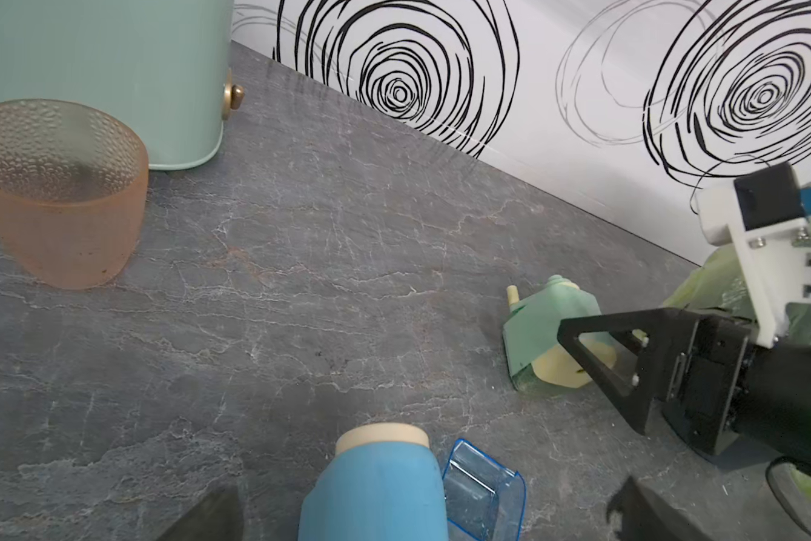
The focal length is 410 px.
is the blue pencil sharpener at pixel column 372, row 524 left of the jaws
Yes.
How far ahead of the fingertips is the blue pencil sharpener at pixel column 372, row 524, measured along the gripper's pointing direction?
1.8 inches.
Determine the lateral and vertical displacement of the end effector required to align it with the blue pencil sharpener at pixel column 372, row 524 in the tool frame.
0.9 inches left and 3.0 inches down.
